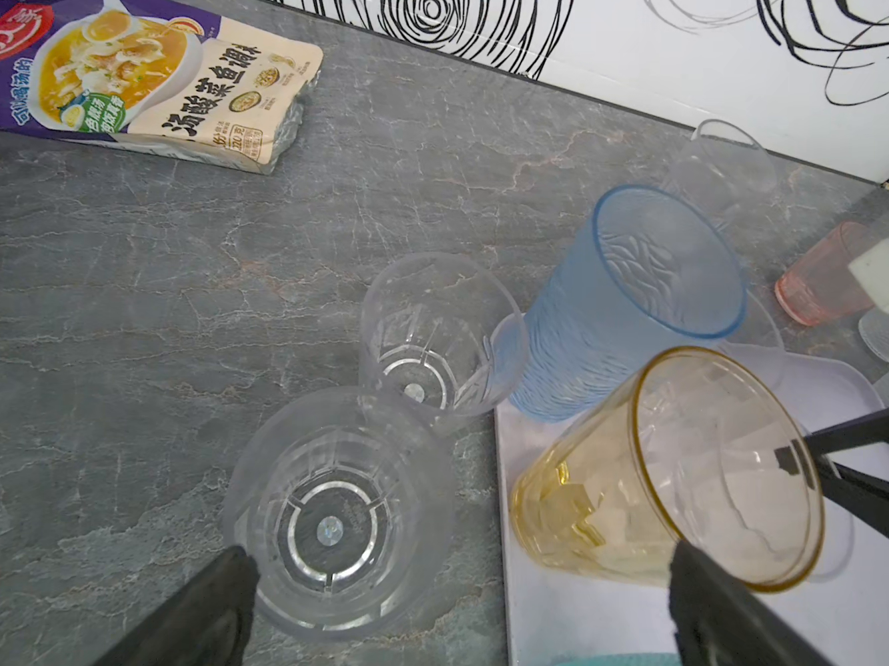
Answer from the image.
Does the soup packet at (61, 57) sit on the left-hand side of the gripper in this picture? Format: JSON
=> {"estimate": true}
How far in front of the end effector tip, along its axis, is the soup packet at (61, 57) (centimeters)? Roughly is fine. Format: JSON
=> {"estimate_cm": 29}
